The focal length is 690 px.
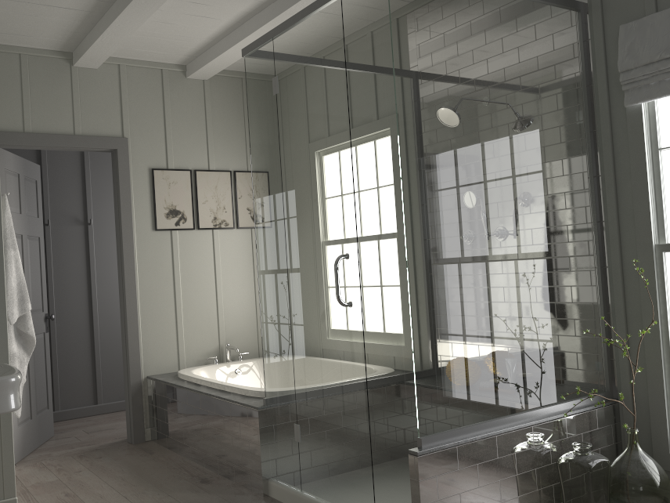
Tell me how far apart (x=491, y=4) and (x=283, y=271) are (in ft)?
5.09

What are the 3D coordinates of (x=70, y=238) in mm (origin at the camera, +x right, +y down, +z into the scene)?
(-2312, -113, 5982)

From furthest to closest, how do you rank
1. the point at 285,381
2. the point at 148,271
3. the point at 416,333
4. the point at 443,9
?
the point at 148,271 → the point at 285,381 → the point at 443,9 → the point at 416,333

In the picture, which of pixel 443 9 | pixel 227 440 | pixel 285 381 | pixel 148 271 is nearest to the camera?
pixel 443 9

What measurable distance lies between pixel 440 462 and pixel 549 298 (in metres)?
0.94

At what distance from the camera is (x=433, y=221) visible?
2.75 m

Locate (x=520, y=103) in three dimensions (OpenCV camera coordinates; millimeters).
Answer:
(819, -656, 3084)

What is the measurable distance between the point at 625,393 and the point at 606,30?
5.54 feet

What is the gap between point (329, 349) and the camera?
3.12 metres

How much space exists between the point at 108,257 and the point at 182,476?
8.97 feet

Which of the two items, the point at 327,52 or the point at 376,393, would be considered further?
the point at 327,52

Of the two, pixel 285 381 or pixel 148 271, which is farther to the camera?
pixel 148 271

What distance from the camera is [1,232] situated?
11.6ft

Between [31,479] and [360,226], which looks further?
[31,479]

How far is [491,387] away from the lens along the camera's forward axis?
288cm

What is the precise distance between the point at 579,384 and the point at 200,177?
3214mm

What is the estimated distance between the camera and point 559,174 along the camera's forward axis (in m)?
3.21

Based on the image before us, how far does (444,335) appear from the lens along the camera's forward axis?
2748 mm

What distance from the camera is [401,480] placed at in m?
2.74

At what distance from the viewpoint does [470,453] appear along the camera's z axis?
2.74m

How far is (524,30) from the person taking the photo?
3127 millimetres

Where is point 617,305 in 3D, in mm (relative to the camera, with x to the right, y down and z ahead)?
(1312, 249, 3267)

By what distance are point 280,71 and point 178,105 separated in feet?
6.86
